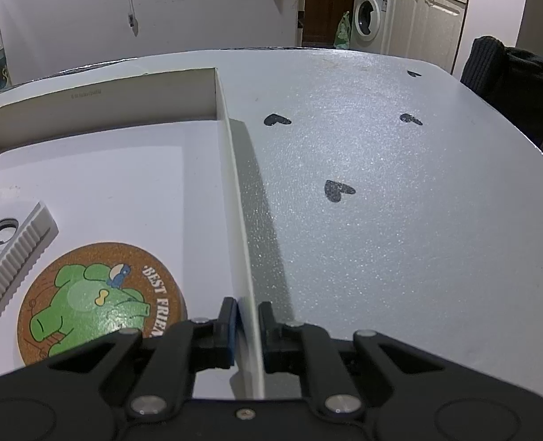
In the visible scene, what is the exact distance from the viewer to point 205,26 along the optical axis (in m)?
1.009

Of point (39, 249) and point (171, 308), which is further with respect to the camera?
point (39, 249)

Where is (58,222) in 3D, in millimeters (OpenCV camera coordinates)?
(-156, 0, 208)

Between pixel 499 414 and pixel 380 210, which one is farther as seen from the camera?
pixel 380 210

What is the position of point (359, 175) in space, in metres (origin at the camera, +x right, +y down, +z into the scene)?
(0.073, -0.037, 0.265)

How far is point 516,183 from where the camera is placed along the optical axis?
27.9 cm

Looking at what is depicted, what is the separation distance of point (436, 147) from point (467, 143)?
2.22 inches

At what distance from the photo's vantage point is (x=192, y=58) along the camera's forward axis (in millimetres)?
461

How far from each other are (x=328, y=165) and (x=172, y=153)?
5.18 inches

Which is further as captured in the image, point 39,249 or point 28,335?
point 39,249

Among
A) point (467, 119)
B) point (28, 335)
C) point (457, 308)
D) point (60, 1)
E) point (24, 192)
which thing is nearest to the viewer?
point (28, 335)

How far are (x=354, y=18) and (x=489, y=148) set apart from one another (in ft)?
9.412

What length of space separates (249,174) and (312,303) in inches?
4.72

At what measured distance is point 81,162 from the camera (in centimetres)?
26.0

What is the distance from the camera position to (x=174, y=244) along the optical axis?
201mm

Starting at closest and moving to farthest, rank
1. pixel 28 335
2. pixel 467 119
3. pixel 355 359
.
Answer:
pixel 355 359 < pixel 28 335 < pixel 467 119

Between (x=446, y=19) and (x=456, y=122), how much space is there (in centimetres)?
180.4

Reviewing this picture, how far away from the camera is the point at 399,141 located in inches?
12.17

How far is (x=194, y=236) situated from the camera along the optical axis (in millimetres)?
207

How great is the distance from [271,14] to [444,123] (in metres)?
0.930

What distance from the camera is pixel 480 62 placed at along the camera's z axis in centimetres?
44.9

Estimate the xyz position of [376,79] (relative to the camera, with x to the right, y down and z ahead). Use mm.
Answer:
(152, -202, 431)

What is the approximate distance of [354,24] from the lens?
257.9 cm
